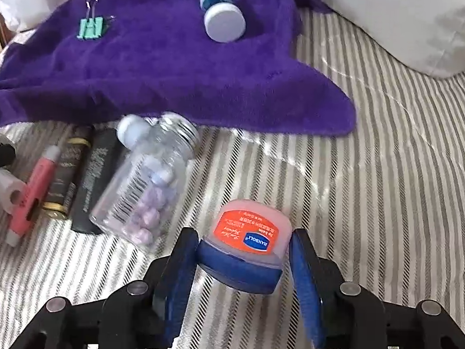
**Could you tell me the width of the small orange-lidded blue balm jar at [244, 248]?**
3.1 centimetres.

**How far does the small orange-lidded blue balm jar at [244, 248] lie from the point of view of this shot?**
10.2 centimetres.

